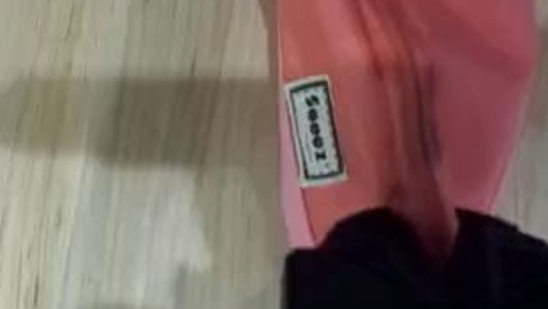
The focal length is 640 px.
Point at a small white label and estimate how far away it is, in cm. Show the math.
Location: (309, 90)
Opposite edges: (305, 78), (324, 182)
Size in pixels = √((324 - 305)² + (182 - 78)²) = 106 px
True size ≈ 3.3 cm
Depth = focal length · true size / size in pixels = 640 · 3.3 / 106 = 19.9 cm
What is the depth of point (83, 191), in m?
0.247
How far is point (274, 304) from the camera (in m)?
0.255
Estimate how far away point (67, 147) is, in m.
0.247
